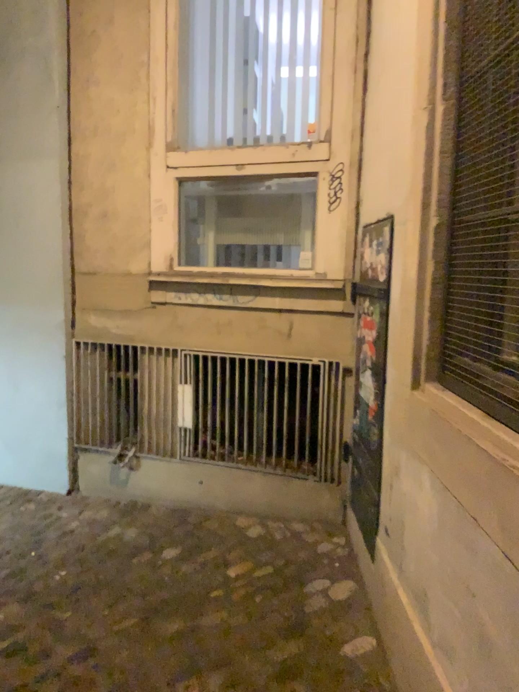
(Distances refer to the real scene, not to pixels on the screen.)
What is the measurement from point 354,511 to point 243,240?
1.40 metres

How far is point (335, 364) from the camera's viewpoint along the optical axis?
8.87 ft

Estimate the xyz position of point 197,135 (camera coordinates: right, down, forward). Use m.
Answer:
(-0.33, -1.09, 3.09)

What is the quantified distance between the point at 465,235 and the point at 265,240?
1463 mm

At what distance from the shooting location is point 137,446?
317 cm

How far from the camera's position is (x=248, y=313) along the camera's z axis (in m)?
2.82

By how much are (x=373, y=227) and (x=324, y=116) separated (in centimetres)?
59

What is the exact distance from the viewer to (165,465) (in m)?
3.10

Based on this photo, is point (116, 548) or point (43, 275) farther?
point (43, 275)

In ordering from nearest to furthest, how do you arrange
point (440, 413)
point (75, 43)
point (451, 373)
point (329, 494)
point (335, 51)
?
point (440, 413) < point (451, 373) < point (335, 51) < point (329, 494) < point (75, 43)

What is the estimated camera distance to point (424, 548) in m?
1.51

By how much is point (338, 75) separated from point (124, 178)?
1.19m

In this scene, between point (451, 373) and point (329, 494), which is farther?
point (329, 494)

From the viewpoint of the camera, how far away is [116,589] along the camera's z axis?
232 centimetres

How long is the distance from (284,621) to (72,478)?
1.74m

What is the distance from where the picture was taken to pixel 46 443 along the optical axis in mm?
3410

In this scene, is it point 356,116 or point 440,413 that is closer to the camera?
point 440,413

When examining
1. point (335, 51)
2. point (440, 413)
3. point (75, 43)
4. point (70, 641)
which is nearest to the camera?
point (440, 413)

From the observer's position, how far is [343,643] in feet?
6.29

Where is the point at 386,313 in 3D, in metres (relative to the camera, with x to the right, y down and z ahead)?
(0.44, -0.09, 1.99)

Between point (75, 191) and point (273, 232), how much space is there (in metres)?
1.10

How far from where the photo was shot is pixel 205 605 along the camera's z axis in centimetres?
218

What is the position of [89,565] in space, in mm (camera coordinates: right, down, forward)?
(-737, 987, 2514)
